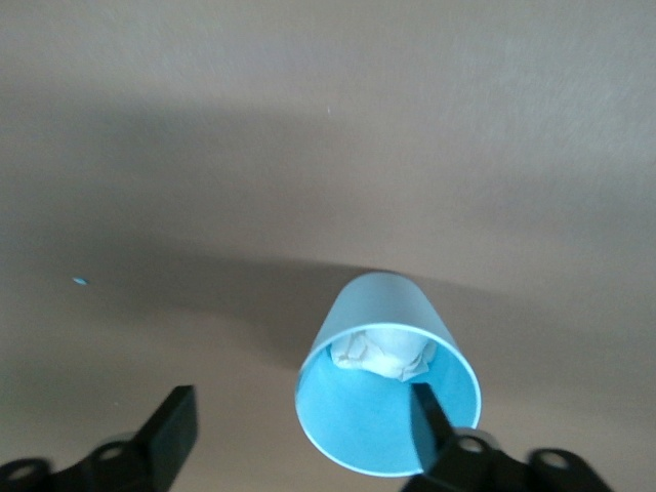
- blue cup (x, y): 385,420
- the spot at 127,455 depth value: 10.5 centimetres
